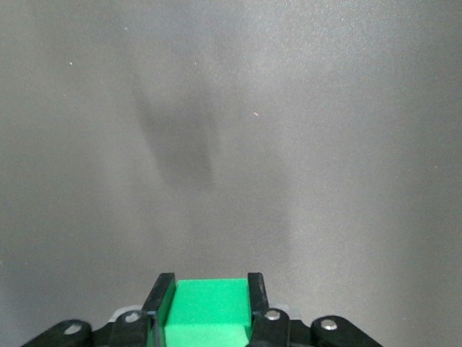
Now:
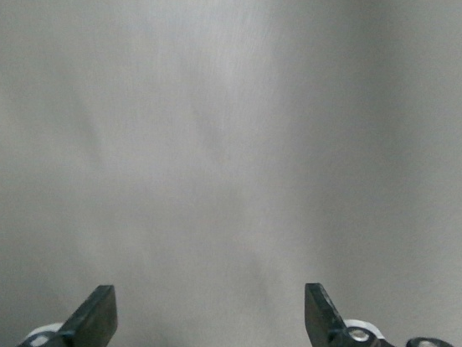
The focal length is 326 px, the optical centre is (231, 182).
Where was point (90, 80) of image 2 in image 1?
[205, 140]
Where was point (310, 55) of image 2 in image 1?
[454, 136]
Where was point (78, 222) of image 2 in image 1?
[177, 272]
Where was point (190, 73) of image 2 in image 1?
[313, 143]
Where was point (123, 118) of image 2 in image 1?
[234, 182]
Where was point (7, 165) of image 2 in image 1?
[115, 214]
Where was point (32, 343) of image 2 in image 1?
on the gripper
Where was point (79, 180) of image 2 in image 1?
[182, 235]
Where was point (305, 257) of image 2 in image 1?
[397, 332]
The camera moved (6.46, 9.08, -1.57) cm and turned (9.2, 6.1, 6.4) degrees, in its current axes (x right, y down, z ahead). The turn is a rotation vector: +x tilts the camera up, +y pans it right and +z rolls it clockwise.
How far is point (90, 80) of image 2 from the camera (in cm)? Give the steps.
In image 1: (205, 140)
Lens distortion: small
Without the rotation = (205, 140) rotated by (-9.2, -6.1, -6.4) degrees = (168, 197)
Parallax in y = 197 - 80 = 117 px
Pixels from centre = 197 - 182 = 15 px
Depth = (focal length * move down - pixels from centre * move ahead) / parallax = (326 * 9.08 - 15 * (-1.57)) / 117 = (2960.08 - (-23.55)) / 117 = 2983.63 / 117 = 25.5 cm
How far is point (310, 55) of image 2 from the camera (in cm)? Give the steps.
In image 1: (454, 136)
Lens distortion: small
Without the rotation = (454, 136) rotated by (-9.2, -6.1, -6.4) degrees = (401, 169)
Parallax in y = 169 - 55 = 114 px
Pixels from centre = 169 - 182 = -13 px
Depth = (focal length * move down - pixels from centre * move ahead) / parallax = (326 * 9.08 - (-13) * (-1.57)) / 114 = (2960.08 - 20.41) / 114 = 2939.67 / 114 = 25.8 cm
